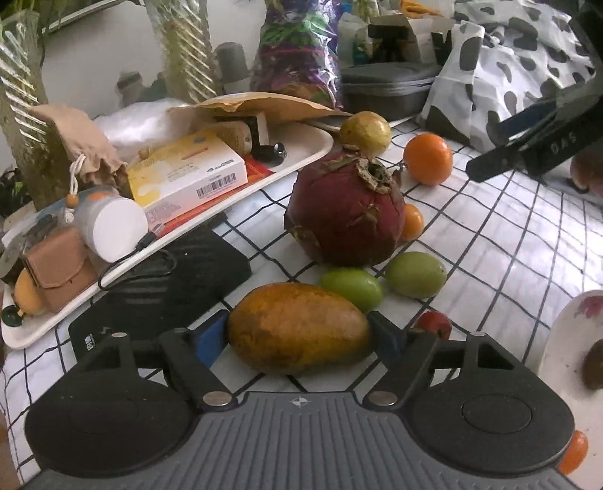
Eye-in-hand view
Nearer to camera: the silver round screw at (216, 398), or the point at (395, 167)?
The silver round screw at (216, 398) is nearer the lens.
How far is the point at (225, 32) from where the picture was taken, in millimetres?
The point at (225, 32) sits about 669 millimetres away.
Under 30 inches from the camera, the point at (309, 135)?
Yes.
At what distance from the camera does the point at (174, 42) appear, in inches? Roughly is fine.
The point at (174, 42) sits about 10 inches away.
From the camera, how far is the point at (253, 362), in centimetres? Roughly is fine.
Maybe 13 centimetres.
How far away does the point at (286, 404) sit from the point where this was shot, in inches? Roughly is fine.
I'd estimate 2 inches.
